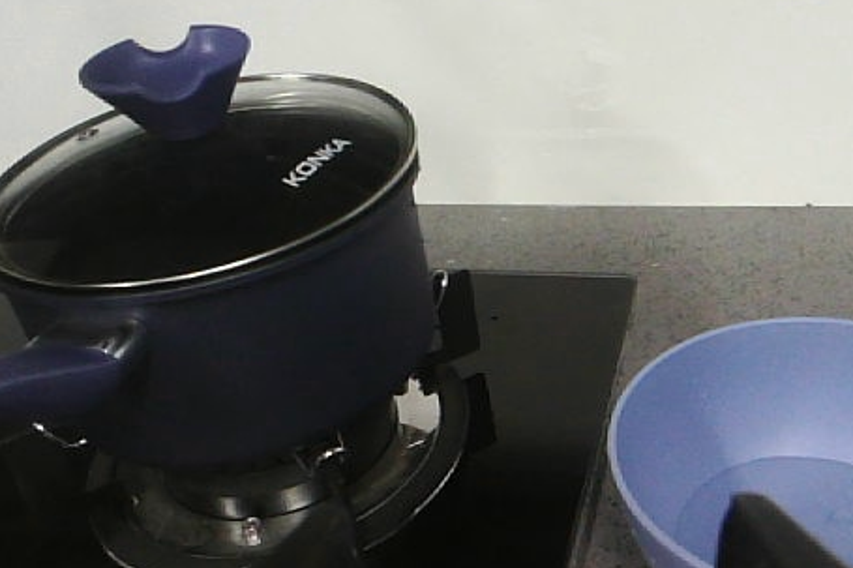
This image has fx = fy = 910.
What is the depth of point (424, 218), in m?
0.659
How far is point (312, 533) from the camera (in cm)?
10.2
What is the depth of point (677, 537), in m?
0.364
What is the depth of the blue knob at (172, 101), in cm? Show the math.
Actual span: about 3.6 cm
Edge pixels: (162, 51), (181, 139)
Apparent span = sqrt((181 - 162)^2 + (139 - 51)^2) = 90 px
Depth = focal length * actual span / apparent span = 910 * 3.6 / 90 = 36.4 cm
